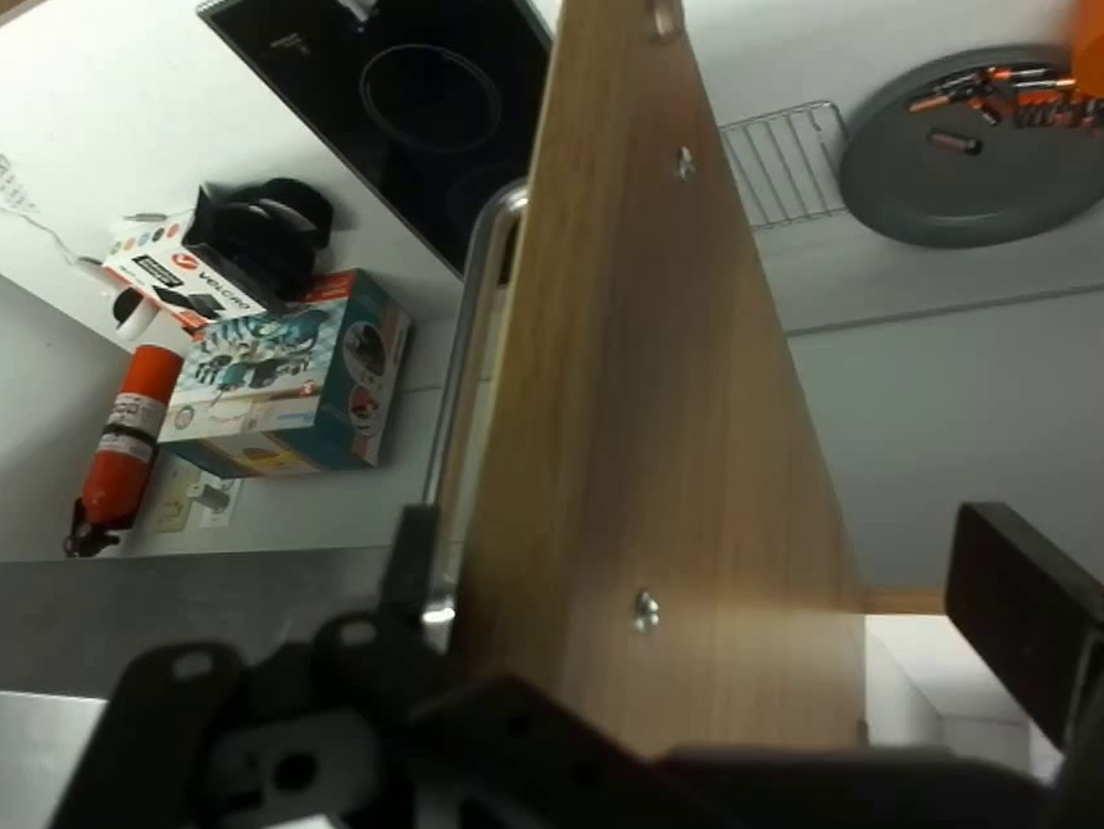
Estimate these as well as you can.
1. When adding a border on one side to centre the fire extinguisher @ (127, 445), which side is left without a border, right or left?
right
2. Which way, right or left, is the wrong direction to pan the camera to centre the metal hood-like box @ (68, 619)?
right
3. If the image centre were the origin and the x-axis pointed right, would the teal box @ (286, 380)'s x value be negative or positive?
negative
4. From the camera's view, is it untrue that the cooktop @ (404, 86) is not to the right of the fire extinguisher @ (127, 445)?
yes
